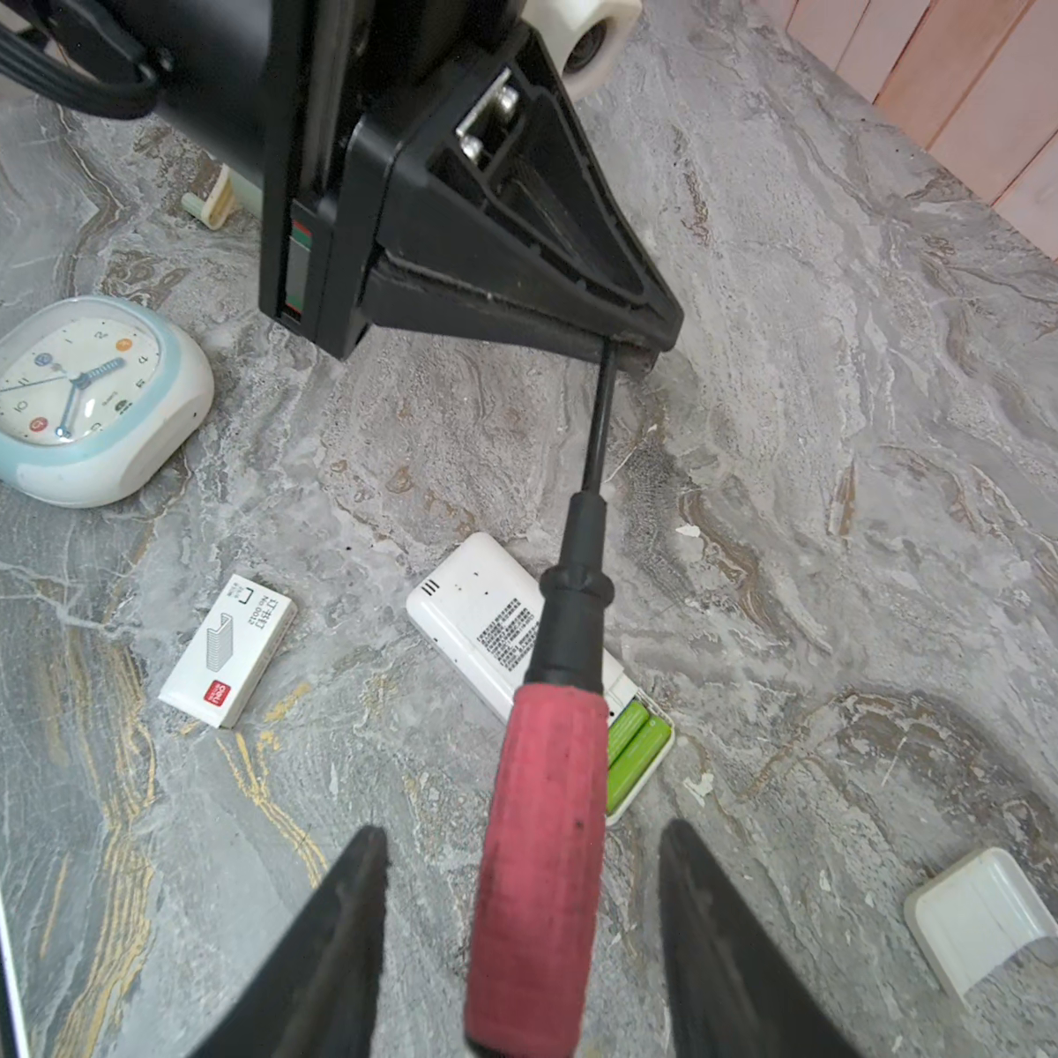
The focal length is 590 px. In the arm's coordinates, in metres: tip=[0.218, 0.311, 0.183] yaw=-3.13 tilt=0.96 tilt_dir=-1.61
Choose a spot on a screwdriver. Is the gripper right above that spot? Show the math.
Screwdriver: pixel (542, 853)
Going straight down, the gripper lands at: (514, 855)
Gap right in the image: about 0.004 m
Gap up in the image: about 0.001 m
Image right, in the arm's axes = (cos(yaw), sin(yaw)) = (cos(-3.13), sin(-3.13)) = (-1.000, -0.012)
Image up, in the arm's axes = (-sin(yaw), cos(yaw)) = (0.012, -1.000)
Move = gap right * image right + gap up * image up = 0.004 * (-1.000, -0.012) + 0.001 * (0.012, -1.000) = (-0.004, -0.001) m
New position = tip + move = (0.218, 0.311) + (-0.004, -0.001) = (0.214, 0.310) m
Distance to move = sqrt((-0.004)^2 + (-0.001)^2) = 0.004 m
Lined up (within 0.02 m)? 0.004 < 0.02, so yes
